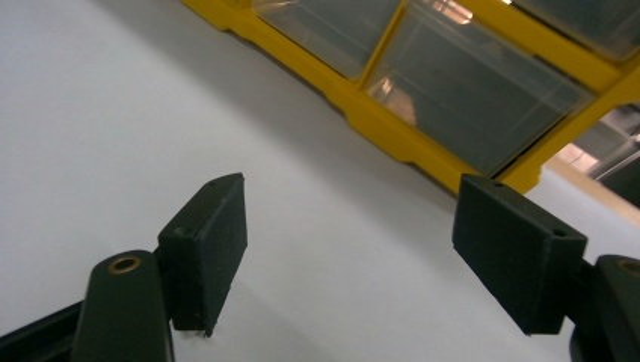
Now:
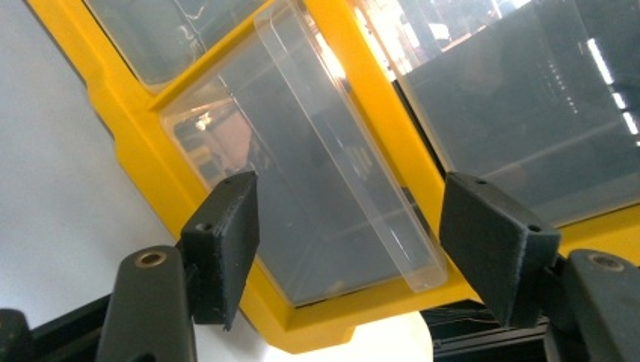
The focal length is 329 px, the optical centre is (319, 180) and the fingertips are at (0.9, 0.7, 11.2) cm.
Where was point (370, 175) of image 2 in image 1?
[503, 54]
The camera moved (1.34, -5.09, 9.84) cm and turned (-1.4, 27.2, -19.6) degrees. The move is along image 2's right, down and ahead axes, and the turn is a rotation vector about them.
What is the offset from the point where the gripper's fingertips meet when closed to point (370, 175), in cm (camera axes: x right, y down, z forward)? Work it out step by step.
In image 1: (503, 54)
Lens distortion: small
Without the rotation = (503, 54) rotated by (1.4, -27.2, 19.6) degrees = (361, 99)
Disparity in y = 99 − 175 = -76 px
Pixels from centre = 99 − 180 = -81 px
Depth = (focal length × move down − pixels from centre × move ahead) ÷ disparity = (329 × (-5.09) − (-81) × 9.84) ÷ (-76) = (-1674.61 − (-797.04)) ÷ (-76) = -877.57 ÷ (-76) = 11.5 cm
Right of the camera = (x − centre x) × depth ÷ focal length = (370 − 319) × 11.5 ÷ 329 = 1.8 cm
Down from the camera = (y − centre y) × depth ÷ focal length = (175 − 180) × 11.5 ÷ 329 = -0.2 cm
From the fingertips = (right, down, depth) − fingertips = (1.8, -0.2, 11.5) − (0.9, 0.7, 11.2) = (0.9, -0.9, 0.3) cm
If I closed now, would that point be between the fingertips? yes
